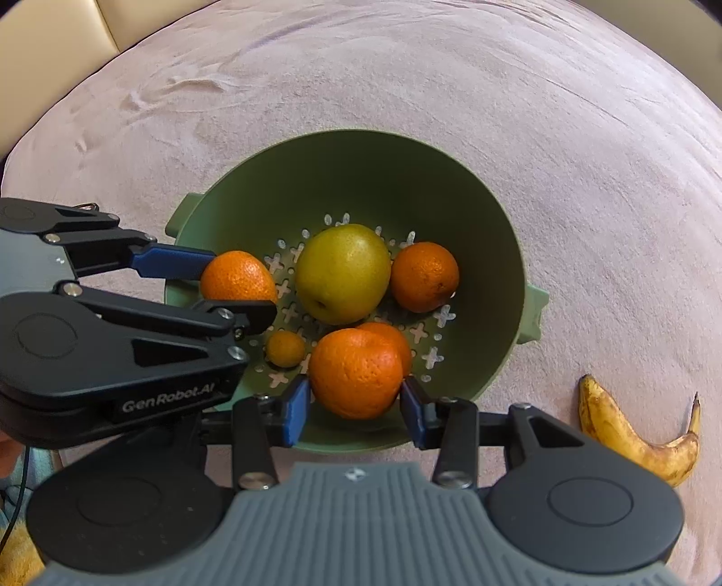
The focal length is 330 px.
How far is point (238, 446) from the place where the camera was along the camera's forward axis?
0.229ft

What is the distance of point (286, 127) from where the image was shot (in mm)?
325

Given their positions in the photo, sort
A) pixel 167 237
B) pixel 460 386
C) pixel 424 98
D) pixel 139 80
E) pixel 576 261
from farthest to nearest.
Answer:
1. pixel 139 80
2. pixel 424 98
3. pixel 167 237
4. pixel 576 261
5. pixel 460 386

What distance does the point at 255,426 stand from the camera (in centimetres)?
8.1

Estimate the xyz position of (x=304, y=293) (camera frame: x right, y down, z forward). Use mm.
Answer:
(-31, -7, 207)

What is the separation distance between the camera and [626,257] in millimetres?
251

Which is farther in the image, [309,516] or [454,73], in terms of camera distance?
[454,73]

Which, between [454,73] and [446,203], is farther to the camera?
[454,73]

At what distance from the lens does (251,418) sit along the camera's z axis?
0.086 meters

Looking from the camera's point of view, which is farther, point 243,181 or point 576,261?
point 576,261

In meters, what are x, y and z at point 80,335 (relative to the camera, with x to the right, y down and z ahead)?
(-0.076, 0.009, 0.071)

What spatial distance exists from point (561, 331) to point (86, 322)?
284 mm

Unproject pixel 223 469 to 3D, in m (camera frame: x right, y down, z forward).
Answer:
(-0.091, 0.114, 0.201)

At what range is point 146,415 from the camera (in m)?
0.076

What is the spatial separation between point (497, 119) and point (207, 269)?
0.352 meters

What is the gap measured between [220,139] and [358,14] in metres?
0.439

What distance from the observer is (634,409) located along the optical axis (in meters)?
0.196

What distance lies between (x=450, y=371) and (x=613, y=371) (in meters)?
0.155

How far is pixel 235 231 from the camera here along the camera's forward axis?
0.741 feet

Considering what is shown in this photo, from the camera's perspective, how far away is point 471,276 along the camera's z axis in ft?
0.691

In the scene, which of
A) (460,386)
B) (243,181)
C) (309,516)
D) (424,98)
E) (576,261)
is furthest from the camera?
(424,98)

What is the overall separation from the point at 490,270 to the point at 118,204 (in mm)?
375

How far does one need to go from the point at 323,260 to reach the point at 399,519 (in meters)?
0.166
